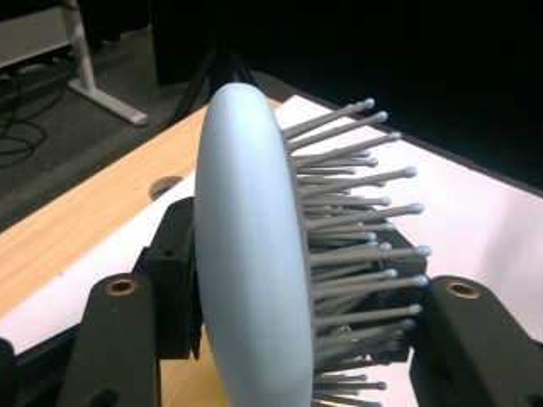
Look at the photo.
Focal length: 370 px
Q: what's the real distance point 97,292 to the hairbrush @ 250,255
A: around 3.1cm
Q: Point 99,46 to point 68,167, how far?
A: around 97.4cm
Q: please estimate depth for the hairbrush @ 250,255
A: around 5.9cm
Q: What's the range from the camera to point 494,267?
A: around 37.2cm
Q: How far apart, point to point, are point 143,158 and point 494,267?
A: around 39.2cm
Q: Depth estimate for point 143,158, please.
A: around 43.7cm
